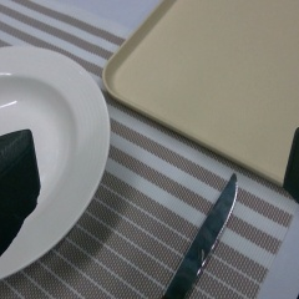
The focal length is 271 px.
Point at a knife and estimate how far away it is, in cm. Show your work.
Position in the image: (206, 241)
Edge pixels: (197, 235), (215, 245)
Size in pixels = sqrt((215 - 197)^2 + (245 - 235)^2) = 21 px
Real size ≈ 1.5 cm
Distance from the camera = focal length * real size / size in pixels = 271 * 1.5 / 21 = 19.4 cm
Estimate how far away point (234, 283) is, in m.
0.190
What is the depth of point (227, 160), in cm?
23.1
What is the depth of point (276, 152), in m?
0.228
